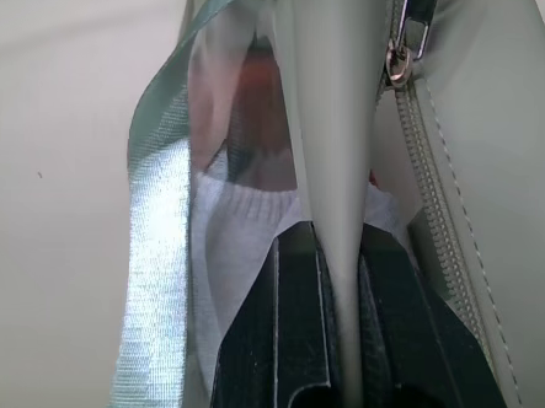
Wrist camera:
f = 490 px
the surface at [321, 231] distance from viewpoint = 7.7 cm.
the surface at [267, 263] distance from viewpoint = 7.4 cm.
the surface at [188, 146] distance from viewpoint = 13.7 cm.
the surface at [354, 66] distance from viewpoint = 8.3 cm.
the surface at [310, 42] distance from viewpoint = 8.4 cm.
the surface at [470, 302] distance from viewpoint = 9.1 cm.
